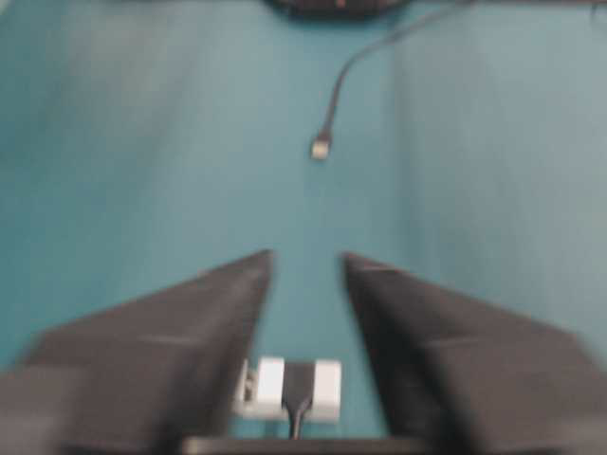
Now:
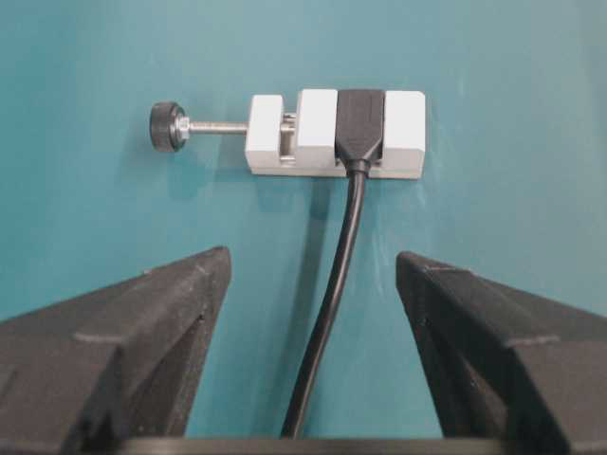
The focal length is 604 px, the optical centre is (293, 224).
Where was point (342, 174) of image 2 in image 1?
[285, 419]
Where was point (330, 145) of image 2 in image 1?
[278, 398]
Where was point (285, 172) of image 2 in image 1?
[247, 414]
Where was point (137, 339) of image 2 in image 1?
on the gripper
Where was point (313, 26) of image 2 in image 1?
[271, 305]
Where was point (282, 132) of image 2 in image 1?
[247, 386]
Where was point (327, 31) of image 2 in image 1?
[280, 310]
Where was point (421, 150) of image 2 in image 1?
[337, 405]
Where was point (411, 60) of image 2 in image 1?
[335, 334]
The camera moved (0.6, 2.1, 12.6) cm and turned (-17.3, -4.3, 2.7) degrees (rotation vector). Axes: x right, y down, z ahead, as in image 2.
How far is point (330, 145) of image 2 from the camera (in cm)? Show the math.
In image 1: (278, 398)
Lens distortion: small
Corrected for the turn = (278, 398) rotated by (17.3, 4.3, -2.7) degrees = (327, 211)
Parallax in y = 211 - 145 = 66 px
Pixels from centre = 211 - 224 = -13 px
Depth = (focal length * move down - pixels from centre * move ahead) / parallax = (604 * 2.1 - (-13) * 12.6) / 66 = (1268.4 - (-163.8)) / 66 = 1432.2 / 66 = 21.7 cm
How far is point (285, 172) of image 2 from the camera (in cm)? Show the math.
In image 1: (247, 414)
Lens distortion: small
Corrected for the turn = (247, 414) rotated by (17.3, 4.3, -2.7) degrees = (298, 226)
Parallax in y = 226 - 172 = 54 px
Pixels from centre = 226 - 224 = 2 px
Depth = (focal length * move down - pixels from centre * move ahead) / parallax = (604 * 2.1 - 2 * 12.6) / 54 = (1268.4 - 25.2) / 54 = 1243.2 / 54 = 23.0 cm
